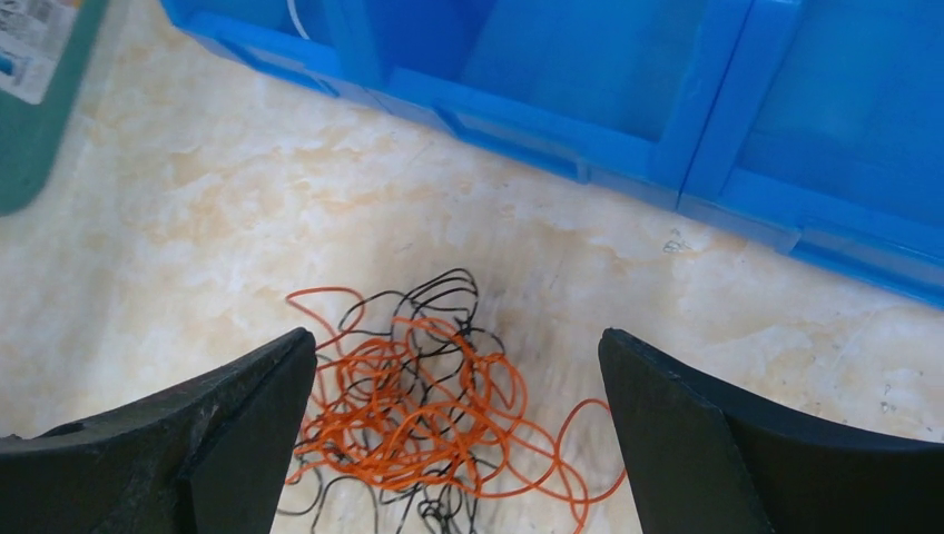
Input: If the gripper moved sideways into the white label at (30, 67), which side of the gripper, right or left, would trail behind the contact, as the camera sees it?
Output: right
Input: Is the white label at (30, 67) neither left of the centre nor in the exact middle of the photo?
Output: no
Input: If I push the blue bin at (817, 172) from its right side, will it move away from the centre or toward the centre of the photo?
Output: toward the centre
